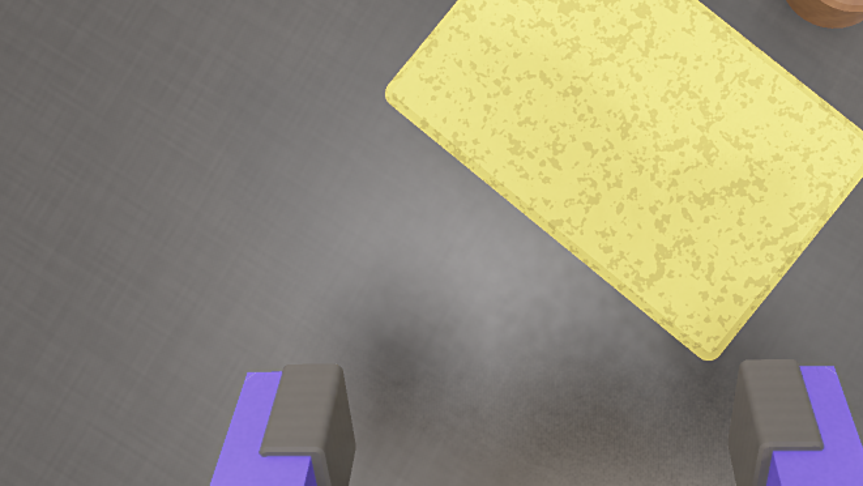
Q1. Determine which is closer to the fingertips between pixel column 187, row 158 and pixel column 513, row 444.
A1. pixel column 513, row 444

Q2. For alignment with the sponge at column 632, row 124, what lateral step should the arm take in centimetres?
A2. right 2.0 cm

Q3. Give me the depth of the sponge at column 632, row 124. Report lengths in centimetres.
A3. 20.3 cm

